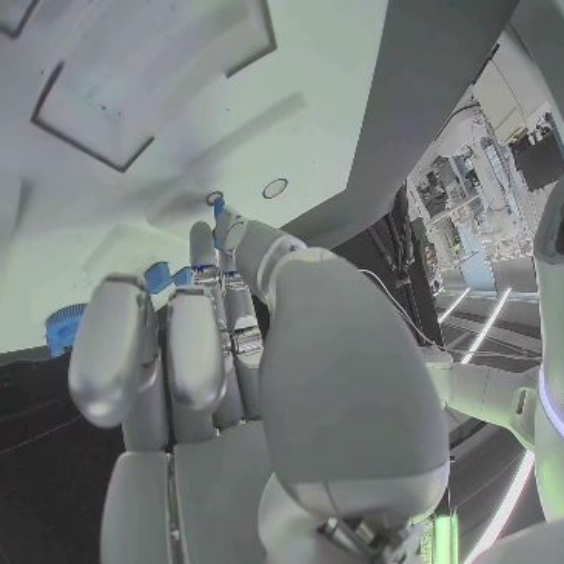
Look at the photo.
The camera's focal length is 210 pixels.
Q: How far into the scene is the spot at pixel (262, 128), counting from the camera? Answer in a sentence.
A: It's 105mm away.
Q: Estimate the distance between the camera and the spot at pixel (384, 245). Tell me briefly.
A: 671mm.
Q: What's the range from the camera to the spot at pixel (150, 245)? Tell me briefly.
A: Depth: 142mm.
